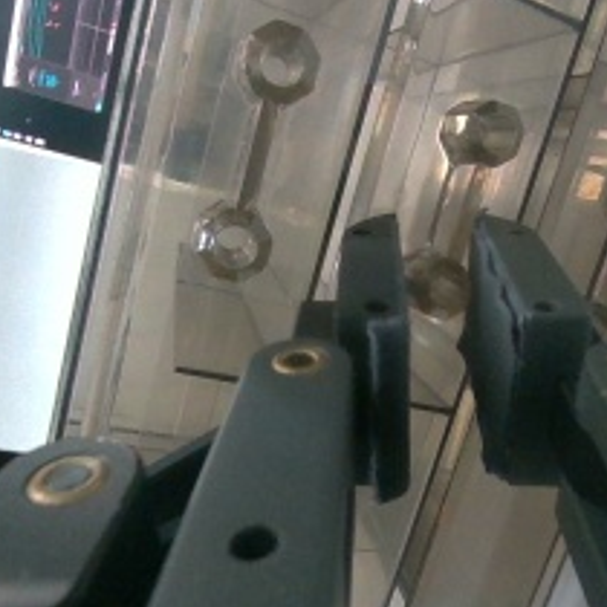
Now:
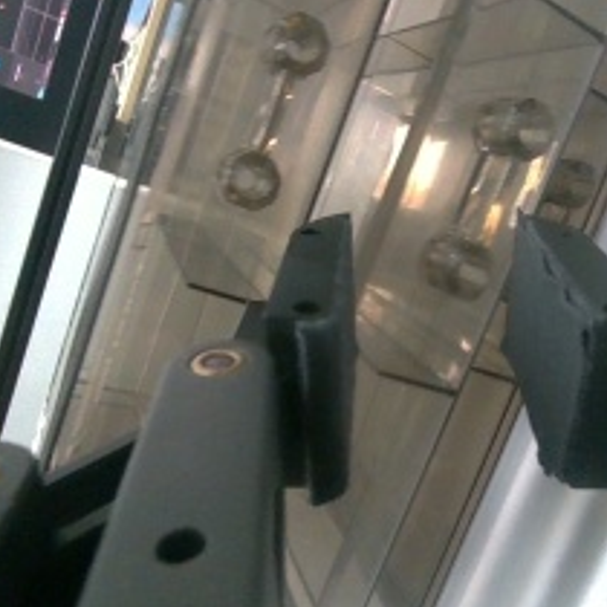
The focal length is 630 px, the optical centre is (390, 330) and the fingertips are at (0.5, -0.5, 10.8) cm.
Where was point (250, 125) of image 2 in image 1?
[230, 170]
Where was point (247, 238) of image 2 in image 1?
[240, 307]
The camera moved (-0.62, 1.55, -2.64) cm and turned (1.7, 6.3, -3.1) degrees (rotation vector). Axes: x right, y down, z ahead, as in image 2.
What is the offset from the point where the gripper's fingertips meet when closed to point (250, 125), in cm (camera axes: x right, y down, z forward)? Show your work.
Same point in image 1: (230, 170)
Lens distortion: small
Without the rotation = (230, 170) rotated by (-1.7, -6.3, 3.1) degrees = (164, 174)
Parallax in x = 164 - 250 = -86 px
Pixels from centre = 164 - 390 = -226 px
Depth = (focal length · move right - pixels from centre · move ahead) / parallax = (630 · (-0.62) - (-226) · (-2.64)) / (-86) = (-390.6 - 596.64) / (-86) = -987.24 / (-86) = 11.5 cm
Right of the camera = (x - centre x) · depth / focal length = (250 - 390) · 11.5 / 630 = -2.6 cm
Down from the camera = (y - centre y) · depth / focal length = (125 - 330) · 11.5 / 630 = -3.7 cm
From the fingertips = (right, down, depth) - fingertips = (-2.6, -3.7, 11.5) - (0.5, -0.5, 10.8) = (-3.1, -3.2, 0.7) cm
Between the fingers? no
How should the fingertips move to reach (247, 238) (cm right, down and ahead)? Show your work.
Same point in image 1: (240, 307)
Lens distortion: small
Without the rotation = (240, 307) rotated by (-1.7, -6.3, 3.1) degrees = (166, 315)
Parallax in x = 166 - 247 = -81 px
Pixels from centre = 166 - 390 = -224 px
Depth = (focal length · move right - pixels from centre · move ahead) / parallax = (630 · (-0.62) - (-224) · (-2.64)) / (-81) = (-390.6 - 591.36) / (-81) = -981.96 / (-81) = 12.1 cm
Right of the camera = (x - centre x) · depth / focal length = (247 - 390) · 12.1 / 630 = -2.7 cm
Down from the camera = (y - centre y) · depth / focal length = (238 - 330) · 12.1 / 630 = -1.8 cm
From the fingertips = (right, down, depth) - fingertips = (-2.7, -1.8, 12.1) - (0.5, -0.5, 10.8) = (-3.2, -1.3, 1.3) cm
Between the fingers? no
